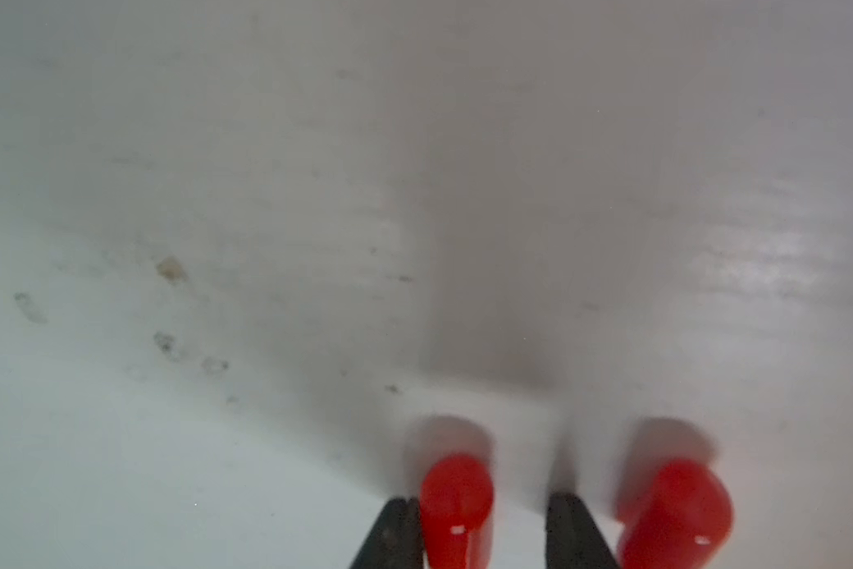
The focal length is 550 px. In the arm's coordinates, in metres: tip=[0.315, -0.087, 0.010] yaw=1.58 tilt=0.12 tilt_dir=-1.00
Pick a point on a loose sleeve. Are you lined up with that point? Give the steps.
Loose sleeve: at (457, 522)
Where the gripper would land: (488, 523)
Offset right in the picture ≈ -0.004 m
Offset up in the picture ≈ 0.008 m
Picture right, in the arm's axes = (cos(yaw), sin(yaw)) = (cos(1.58), sin(1.58)) = (-0.009, 1.000)
Picture up, in the arm's axes = (-sin(yaw), cos(yaw)) = (-1.000, -0.009)
Move = offset right × picture right + offset up × picture up = -0.004 × (-0.009, 1.000) + 0.008 × (-1.000, -0.009) = (-0.008, -0.004) m
Target = tip + move = (0.315, -0.087) + (-0.008, -0.004) = (0.307, -0.091) m
Distance to move = √((-0.008)² + (-0.004)²) = 0.009 m
Lined up (within 0.02 m)? 0.009 < 0.02, so yes
